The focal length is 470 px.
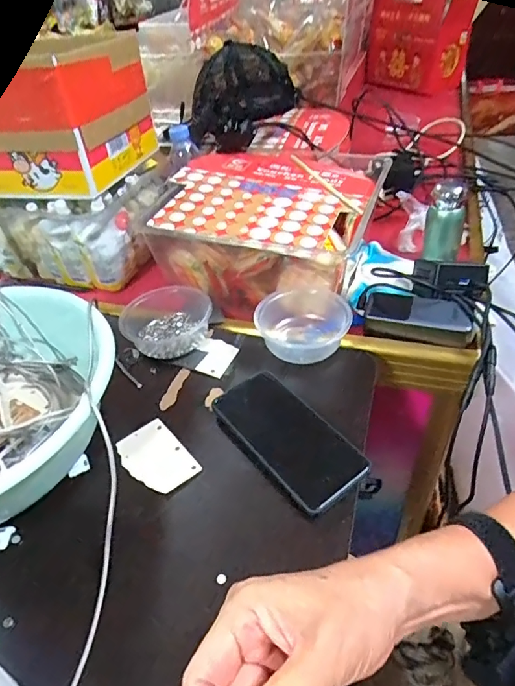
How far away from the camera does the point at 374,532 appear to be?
2.843ft

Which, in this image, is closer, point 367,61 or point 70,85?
point 70,85

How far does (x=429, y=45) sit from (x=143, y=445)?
51.42 inches

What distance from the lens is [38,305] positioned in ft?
1.79

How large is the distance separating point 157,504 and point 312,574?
0.23m

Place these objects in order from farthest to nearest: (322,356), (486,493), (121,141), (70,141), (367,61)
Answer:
(367,61), (486,493), (121,141), (70,141), (322,356)

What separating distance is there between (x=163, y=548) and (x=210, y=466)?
87 millimetres

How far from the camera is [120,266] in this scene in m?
0.75

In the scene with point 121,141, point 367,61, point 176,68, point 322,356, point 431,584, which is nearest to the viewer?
point 431,584

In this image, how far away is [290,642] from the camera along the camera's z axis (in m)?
0.22

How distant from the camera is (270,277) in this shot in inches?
25.66

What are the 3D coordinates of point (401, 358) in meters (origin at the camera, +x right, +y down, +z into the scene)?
(0.182, 0.019, 0.599)

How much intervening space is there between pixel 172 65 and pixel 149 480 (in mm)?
1021

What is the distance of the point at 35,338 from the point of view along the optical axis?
564 millimetres

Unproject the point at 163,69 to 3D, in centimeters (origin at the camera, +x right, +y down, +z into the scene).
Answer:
(-22.6, -65.5, 113.2)

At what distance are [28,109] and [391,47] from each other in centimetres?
115.2

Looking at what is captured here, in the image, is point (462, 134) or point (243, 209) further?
point (462, 134)

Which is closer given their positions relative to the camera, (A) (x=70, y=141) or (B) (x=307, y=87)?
(A) (x=70, y=141)

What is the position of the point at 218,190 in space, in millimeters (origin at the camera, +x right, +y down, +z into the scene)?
(-56, -220, 683)

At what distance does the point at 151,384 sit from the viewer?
1.808 ft

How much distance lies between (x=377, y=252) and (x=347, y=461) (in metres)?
0.43

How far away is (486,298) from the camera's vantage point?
0.60 m

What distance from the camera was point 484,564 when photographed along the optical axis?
0.913ft
